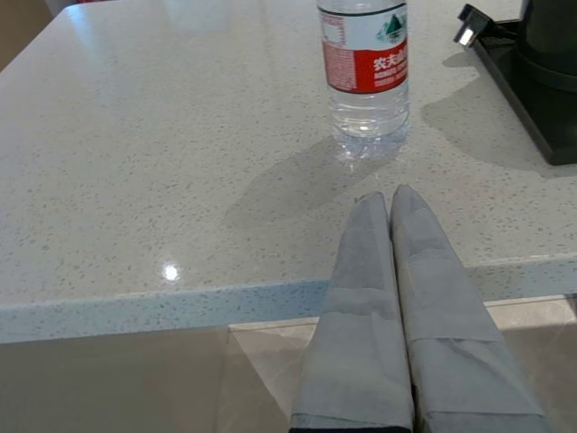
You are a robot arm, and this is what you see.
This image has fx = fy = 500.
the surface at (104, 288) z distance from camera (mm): 332
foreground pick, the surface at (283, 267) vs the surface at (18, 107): surface at (283, 267)
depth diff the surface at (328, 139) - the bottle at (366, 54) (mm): 98
